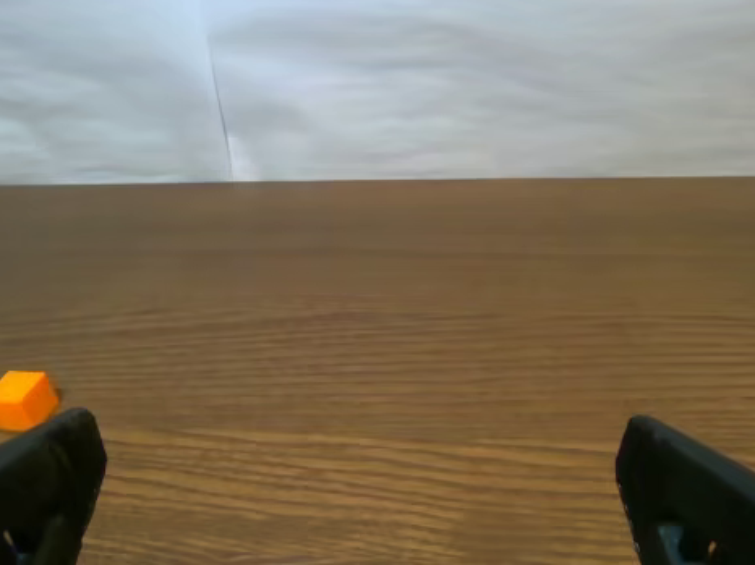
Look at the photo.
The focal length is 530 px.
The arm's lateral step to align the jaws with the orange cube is 20.8 cm left.
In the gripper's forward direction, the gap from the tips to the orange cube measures 16.9 cm.
